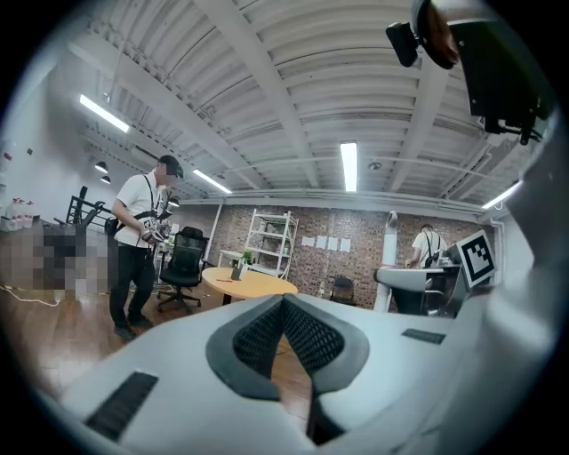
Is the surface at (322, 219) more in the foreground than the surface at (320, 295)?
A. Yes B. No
B
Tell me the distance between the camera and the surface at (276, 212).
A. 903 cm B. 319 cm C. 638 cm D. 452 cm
D
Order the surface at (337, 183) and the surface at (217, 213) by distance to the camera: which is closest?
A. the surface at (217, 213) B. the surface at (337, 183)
B
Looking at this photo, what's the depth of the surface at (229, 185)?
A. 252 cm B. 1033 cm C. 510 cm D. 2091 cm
C
